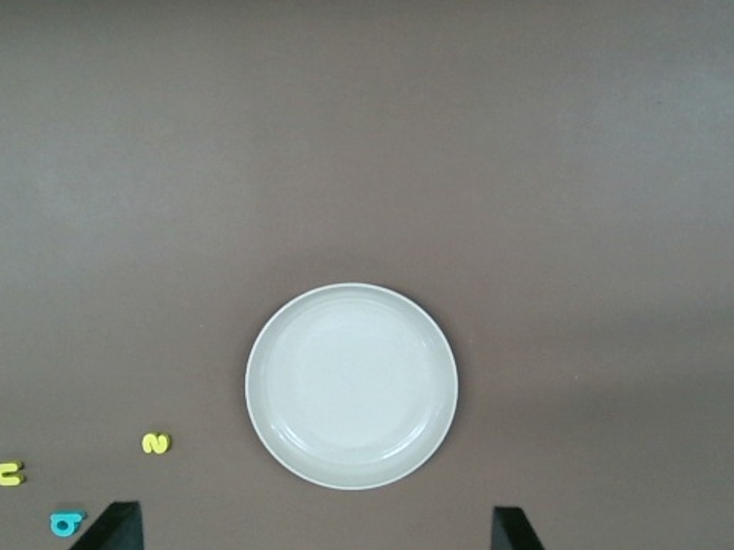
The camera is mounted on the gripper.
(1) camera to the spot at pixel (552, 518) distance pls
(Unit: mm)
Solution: About 578 mm.
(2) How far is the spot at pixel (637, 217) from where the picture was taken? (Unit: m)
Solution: It's 0.557 m away.
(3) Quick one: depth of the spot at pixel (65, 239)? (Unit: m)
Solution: 0.569 m from the camera.
